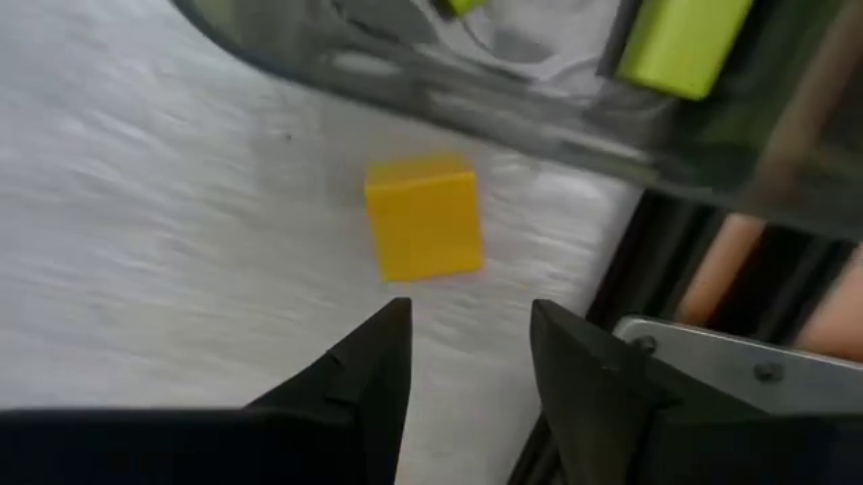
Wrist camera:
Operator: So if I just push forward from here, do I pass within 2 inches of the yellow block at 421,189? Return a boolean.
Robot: True
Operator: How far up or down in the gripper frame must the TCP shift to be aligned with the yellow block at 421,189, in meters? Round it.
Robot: Up: 0.03 meters
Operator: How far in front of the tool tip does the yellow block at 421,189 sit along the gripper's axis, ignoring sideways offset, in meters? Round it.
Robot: About 0.02 meters
